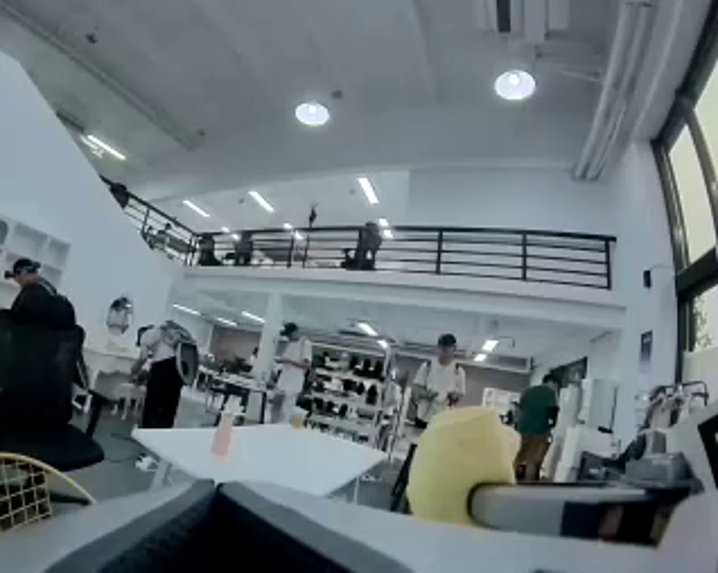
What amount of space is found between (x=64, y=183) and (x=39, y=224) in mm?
606

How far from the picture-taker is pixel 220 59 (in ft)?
16.13

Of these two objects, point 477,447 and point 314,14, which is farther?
point 314,14

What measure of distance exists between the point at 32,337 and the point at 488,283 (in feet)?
18.40

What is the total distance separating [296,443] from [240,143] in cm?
668.5

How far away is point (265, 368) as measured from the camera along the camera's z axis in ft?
18.59

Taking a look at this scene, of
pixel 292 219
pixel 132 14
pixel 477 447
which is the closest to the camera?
pixel 477 447

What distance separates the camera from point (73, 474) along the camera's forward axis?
146.0 centimetres

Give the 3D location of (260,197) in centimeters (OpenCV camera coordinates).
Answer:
(-206.8, -201.8, 723.5)

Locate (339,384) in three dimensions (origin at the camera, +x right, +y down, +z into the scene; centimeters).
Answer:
(-27.5, 168.2, 582.2)

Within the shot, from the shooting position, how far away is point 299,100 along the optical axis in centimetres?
593.0

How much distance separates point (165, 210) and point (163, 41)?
13.064 ft

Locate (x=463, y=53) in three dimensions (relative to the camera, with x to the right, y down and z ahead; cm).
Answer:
(186.7, -358.1, 510.1)

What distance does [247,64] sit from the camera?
5.13 metres

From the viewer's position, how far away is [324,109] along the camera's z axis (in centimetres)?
518.9

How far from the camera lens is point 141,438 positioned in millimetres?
814

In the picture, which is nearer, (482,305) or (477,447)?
(477,447)

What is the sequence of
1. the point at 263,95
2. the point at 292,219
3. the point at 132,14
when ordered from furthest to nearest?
the point at 292,219
the point at 263,95
the point at 132,14

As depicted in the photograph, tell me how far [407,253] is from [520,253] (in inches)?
72.24

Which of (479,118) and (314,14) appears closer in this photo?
(314,14)

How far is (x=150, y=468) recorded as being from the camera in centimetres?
213.2

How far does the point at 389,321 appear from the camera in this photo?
21.183 feet

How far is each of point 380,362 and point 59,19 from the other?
7903 millimetres
